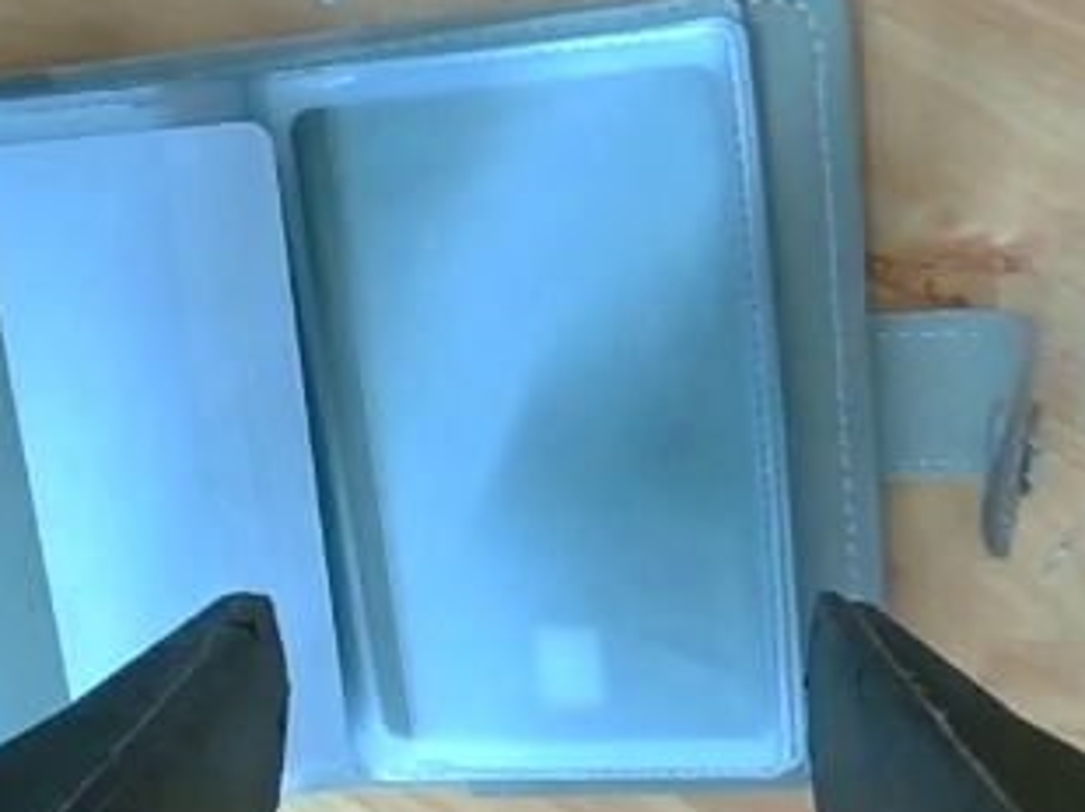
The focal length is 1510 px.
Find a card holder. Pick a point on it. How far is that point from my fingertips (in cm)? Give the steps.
Where the fingertips would meet: at (480, 647), depth ~ 14.9 cm
Card holder: at (355, 323), depth ~ 19.1 cm
Forward = object depth - fingertip depth = 19.1 - 14.9 = 4.2 cm
Right of the fingertips ~ -1.8 cm
Down from the fingertips ~ -3.6 cm
Distance = sqrt(forward**2 + right**2 + down**2) = sqrt(4.2**2 + (-1.8)**2 + (-3.6)**2) = 5.8 cm
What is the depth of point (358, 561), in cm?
19.9
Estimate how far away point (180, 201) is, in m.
0.18
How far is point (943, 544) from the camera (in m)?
0.19
